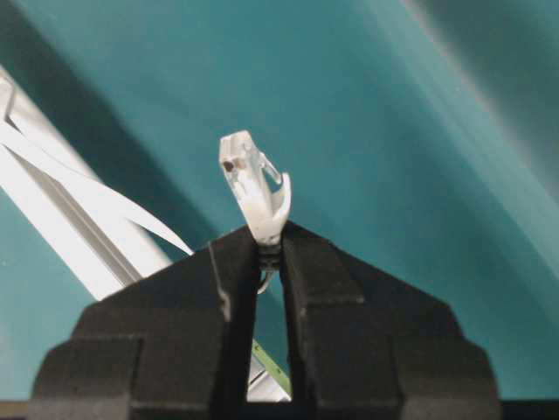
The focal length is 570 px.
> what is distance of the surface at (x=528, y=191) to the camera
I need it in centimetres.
Roughly 25.9 centimetres.
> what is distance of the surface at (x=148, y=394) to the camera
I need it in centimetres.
Roughly 6.9 centimetres.
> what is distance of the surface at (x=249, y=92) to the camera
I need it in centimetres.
Roughly 26.1 centimetres.
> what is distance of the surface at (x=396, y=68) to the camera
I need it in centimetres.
Roughly 26.8 centimetres.
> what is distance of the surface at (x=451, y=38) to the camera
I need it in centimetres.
Roughly 26.7 centimetres.
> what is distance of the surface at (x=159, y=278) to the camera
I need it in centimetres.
Roughly 9.7 centimetres.
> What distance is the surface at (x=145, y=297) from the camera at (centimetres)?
Roughly 8.9 centimetres.
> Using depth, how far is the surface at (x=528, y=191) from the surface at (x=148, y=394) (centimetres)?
Roughly 23.3 centimetres.
